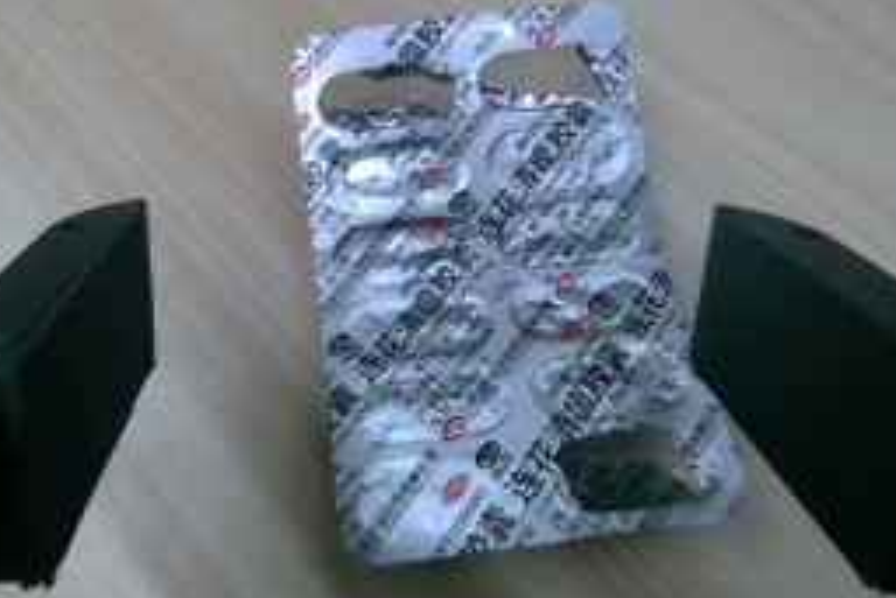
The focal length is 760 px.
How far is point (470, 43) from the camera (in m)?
0.129
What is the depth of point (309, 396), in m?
0.127
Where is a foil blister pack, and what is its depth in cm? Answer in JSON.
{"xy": [502, 278], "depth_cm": 12.3}
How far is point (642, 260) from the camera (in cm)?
12.5
